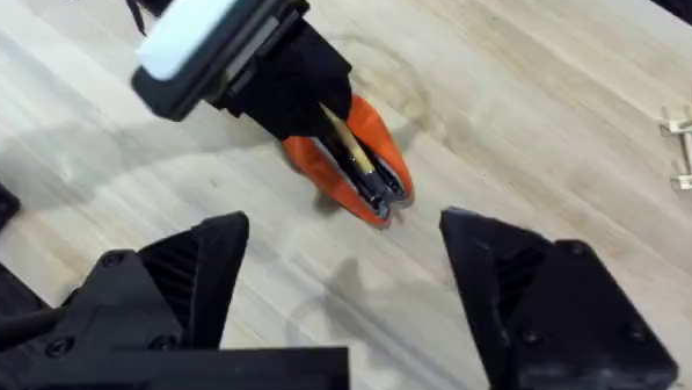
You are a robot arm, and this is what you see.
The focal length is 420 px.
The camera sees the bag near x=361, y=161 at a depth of 420 mm.
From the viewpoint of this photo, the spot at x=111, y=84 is 553 mm away.
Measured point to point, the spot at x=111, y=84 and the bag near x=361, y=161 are 367 mm apart.
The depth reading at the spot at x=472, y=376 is 492 mm.
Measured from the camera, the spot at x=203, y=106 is 545 mm away.
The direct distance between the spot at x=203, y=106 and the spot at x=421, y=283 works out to 353 mm.
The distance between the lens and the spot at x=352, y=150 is 413 mm.
